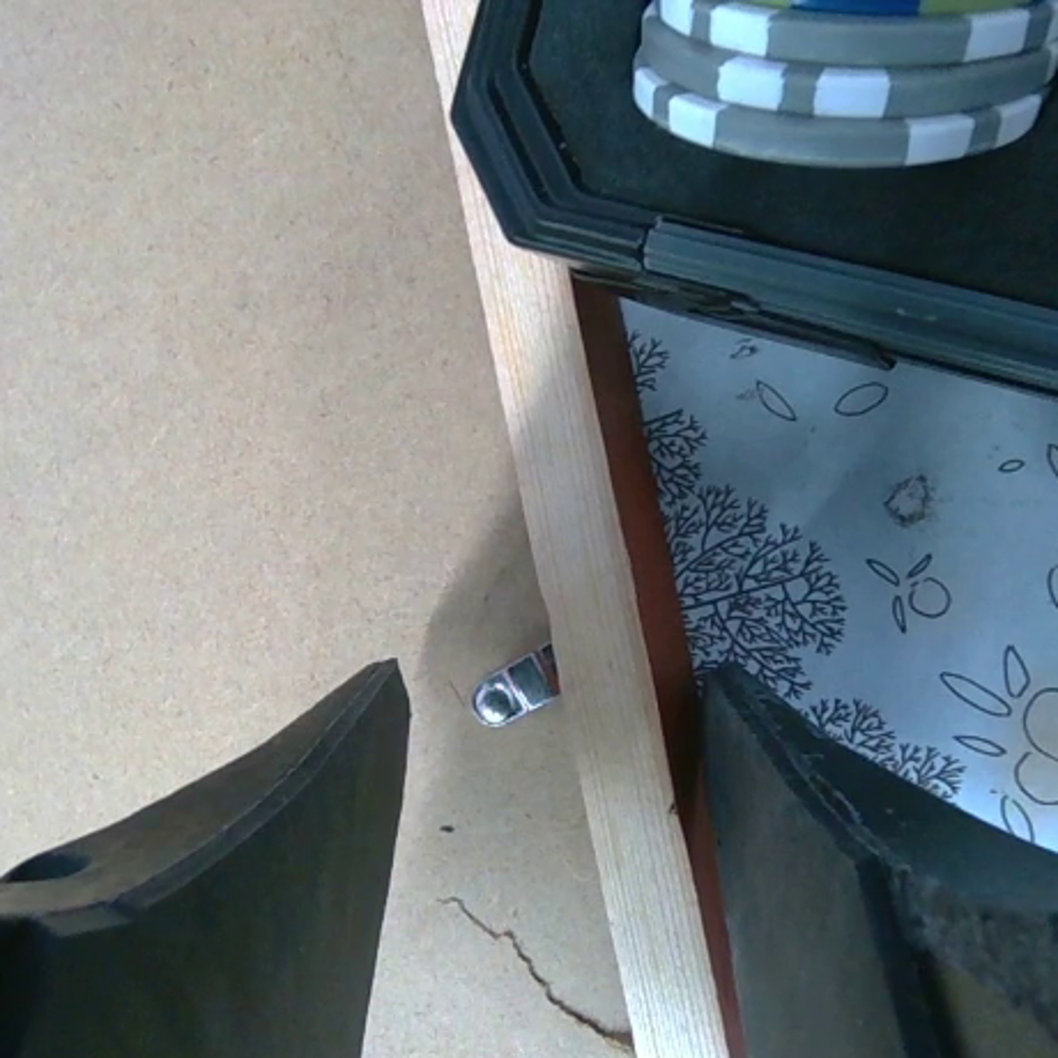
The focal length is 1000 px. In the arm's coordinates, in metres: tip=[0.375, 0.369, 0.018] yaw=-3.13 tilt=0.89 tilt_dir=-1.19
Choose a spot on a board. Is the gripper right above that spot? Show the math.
Board: pixel (33, 346)
Where the gripper would land: (551, 685)
Offset right in the image ≈ -0.123 m
Offset up in the image ≈ 0.060 m
Image right, in the arm's axes = (cos(yaw), sin(yaw)) = (cos(-3.13), sin(-3.13)) = (-1.000, -0.012)
Image up, in the arm's axes = (-sin(yaw), cos(yaw)) = (0.012, -1.000)
Move = offset right × image right + offset up × image up = -0.123 × (-1.000, -0.012) + 0.060 × (0.012, -1.000) = (0.124, -0.059) m
New position = tip + move = (0.375, 0.369) + (0.124, -0.059) = (0.499, 0.310) m
Length of the move = √(0.124² + (-0.059)²) = 0.137 m
Lined up (within 0.02 m)? 0.137 ≥ 0.02, so no
